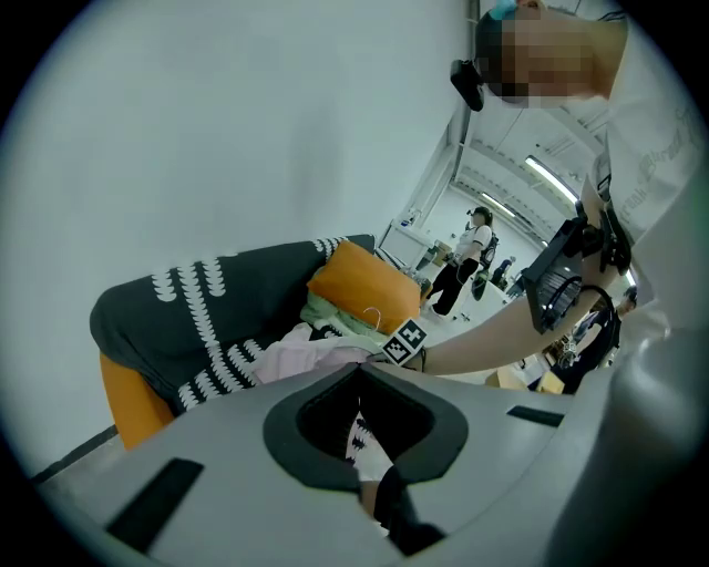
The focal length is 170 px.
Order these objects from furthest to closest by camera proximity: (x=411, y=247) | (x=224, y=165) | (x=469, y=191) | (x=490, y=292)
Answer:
(x=469, y=191), (x=490, y=292), (x=411, y=247), (x=224, y=165)

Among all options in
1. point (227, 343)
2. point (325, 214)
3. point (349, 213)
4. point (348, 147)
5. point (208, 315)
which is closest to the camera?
point (208, 315)

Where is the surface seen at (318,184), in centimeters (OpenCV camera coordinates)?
(-14.4, -36.9, 56.3)

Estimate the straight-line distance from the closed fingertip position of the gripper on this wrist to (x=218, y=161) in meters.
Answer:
0.46

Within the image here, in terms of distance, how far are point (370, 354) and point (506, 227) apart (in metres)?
5.89

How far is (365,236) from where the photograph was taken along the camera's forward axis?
1177mm

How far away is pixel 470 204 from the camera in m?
4.12

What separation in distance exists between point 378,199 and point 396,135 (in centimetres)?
43.3

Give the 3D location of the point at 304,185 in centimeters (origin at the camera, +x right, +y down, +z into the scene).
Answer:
(-18.0, -33.2, 50.8)

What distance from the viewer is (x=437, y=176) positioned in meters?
2.80

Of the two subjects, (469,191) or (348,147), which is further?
(469,191)

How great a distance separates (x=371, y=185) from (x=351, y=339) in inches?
34.33

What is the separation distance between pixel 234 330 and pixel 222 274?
7.05 inches

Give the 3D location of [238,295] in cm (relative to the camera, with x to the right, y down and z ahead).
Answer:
(-33.8, 3.5, 41.9)

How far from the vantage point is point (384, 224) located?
155.8 cm

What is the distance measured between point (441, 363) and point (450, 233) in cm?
528.4

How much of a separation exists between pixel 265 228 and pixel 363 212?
2.336 feet

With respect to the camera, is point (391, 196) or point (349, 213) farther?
point (391, 196)

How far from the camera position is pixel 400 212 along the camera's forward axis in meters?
1.78

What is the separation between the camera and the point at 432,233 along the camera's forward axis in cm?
477.2

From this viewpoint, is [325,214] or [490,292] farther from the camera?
[490,292]

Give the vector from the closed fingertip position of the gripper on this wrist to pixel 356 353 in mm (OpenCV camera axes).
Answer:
(-11, 148, 343)

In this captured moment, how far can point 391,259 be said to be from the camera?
1.35 meters

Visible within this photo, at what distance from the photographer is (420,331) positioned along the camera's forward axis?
14.24 inches

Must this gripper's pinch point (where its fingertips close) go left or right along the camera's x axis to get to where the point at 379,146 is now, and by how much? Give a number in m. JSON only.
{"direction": "right", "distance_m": 0.107}

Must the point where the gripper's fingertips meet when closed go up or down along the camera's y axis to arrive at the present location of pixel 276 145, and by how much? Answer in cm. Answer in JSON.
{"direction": "up", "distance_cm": 41.3}

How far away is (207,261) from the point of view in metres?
0.34
